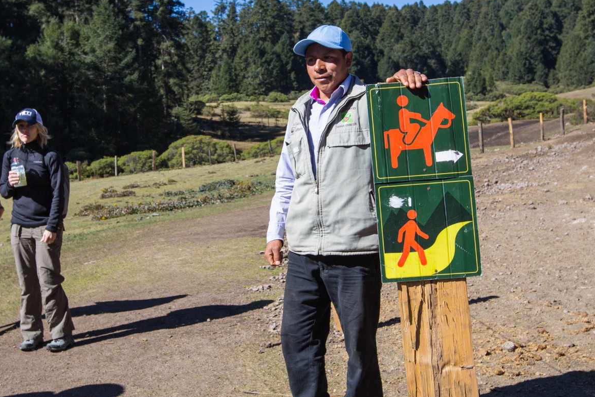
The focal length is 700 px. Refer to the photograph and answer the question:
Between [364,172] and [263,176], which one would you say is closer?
[364,172]

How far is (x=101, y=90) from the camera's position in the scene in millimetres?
50488

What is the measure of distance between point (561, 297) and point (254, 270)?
4014 mm

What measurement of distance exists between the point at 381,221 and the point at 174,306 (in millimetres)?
5082

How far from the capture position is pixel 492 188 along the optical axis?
1593 centimetres

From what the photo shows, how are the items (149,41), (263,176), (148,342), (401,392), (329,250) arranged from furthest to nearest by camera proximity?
1. (149,41)
2. (263,176)
3. (148,342)
4. (401,392)
5. (329,250)

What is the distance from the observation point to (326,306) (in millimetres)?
3689

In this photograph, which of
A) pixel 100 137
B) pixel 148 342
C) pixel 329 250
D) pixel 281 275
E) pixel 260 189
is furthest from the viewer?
pixel 100 137

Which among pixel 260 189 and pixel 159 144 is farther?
pixel 159 144

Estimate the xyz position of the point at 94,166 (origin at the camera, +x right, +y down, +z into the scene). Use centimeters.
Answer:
(-1120, -178, 3788)

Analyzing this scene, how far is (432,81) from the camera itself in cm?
280

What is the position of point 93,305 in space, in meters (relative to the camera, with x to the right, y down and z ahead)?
(-2.33, 1.21, 7.93)

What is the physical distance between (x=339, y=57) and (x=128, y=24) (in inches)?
2273

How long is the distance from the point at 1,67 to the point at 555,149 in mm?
36407

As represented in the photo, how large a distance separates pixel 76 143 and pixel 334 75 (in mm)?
47819

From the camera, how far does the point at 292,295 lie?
12.0ft

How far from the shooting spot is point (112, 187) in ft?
90.4

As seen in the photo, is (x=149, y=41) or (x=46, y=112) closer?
(x=46, y=112)

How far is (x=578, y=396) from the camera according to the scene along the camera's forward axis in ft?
14.1

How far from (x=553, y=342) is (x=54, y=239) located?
13.3ft

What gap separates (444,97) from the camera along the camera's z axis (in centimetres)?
285

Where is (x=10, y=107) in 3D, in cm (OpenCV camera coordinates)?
(-1954, -621, 4644)

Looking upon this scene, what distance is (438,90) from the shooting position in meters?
2.86
